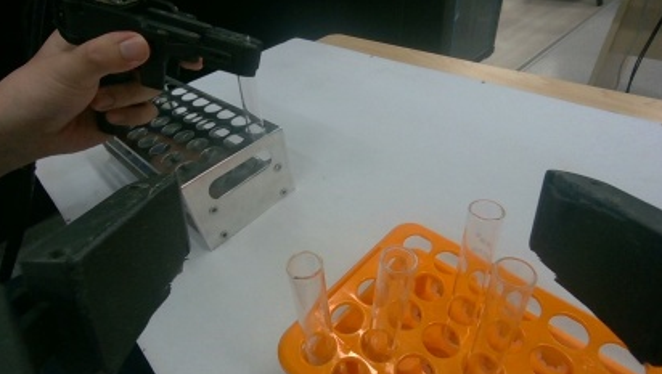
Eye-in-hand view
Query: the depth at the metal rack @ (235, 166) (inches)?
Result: 11.2 inches
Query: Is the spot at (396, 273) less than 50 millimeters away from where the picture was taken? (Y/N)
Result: N
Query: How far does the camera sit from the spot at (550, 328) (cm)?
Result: 17.7 centimeters
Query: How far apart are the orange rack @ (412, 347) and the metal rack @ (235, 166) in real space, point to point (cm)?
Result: 19.0 centimeters
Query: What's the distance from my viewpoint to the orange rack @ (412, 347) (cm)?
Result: 17.5 centimeters
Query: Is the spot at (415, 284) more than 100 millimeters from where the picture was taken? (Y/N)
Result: Y
